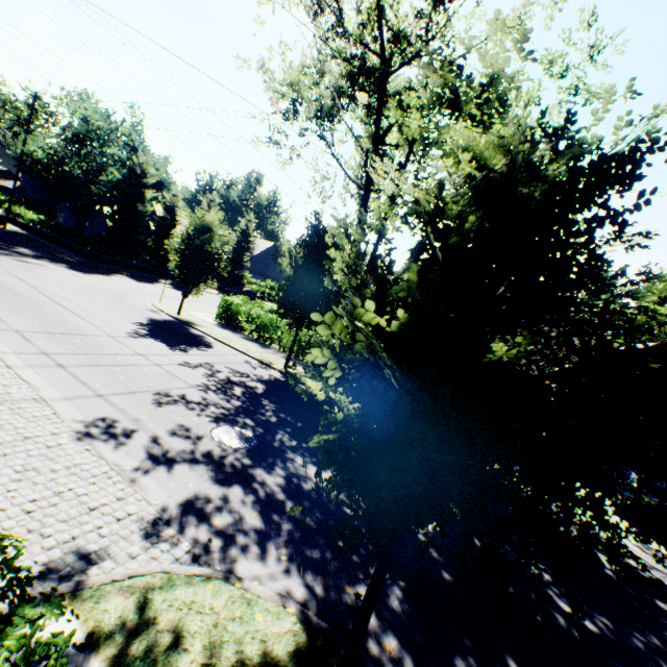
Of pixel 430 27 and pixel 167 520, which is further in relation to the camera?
pixel 430 27

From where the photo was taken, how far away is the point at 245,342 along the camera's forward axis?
18469 mm

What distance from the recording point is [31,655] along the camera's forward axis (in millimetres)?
1729

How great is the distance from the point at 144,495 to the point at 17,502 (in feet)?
5.05

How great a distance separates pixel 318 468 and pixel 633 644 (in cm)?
753

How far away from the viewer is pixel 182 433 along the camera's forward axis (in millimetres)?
7582

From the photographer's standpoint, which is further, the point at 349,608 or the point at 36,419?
the point at 36,419

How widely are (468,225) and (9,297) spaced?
16.7 metres

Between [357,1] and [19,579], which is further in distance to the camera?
[357,1]

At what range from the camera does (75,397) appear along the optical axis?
7488mm

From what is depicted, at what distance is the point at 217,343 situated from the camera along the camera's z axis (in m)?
16.6

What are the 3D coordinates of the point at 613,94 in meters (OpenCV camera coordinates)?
(2.34, -2.00, 2.79)

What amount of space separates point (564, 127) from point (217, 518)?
668 centimetres

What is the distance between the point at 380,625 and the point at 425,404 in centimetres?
367

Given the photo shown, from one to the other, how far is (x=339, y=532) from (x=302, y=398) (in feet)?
34.1

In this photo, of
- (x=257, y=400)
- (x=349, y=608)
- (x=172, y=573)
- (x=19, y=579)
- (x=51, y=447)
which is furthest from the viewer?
(x=257, y=400)

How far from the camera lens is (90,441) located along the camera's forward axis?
20.4ft

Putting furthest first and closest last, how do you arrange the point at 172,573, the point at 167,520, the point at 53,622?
the point at 167,520 > the point at 172,573 > the point at 53,622

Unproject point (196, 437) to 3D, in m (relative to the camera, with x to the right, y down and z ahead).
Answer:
(-3.13, 2.37, 7.61)

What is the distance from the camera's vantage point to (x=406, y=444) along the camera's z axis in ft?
10.8

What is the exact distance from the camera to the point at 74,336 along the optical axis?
1102 cm

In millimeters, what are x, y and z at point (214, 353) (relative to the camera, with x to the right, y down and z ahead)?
(-5236, 892, 14633)

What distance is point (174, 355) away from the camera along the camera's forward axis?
12555mm
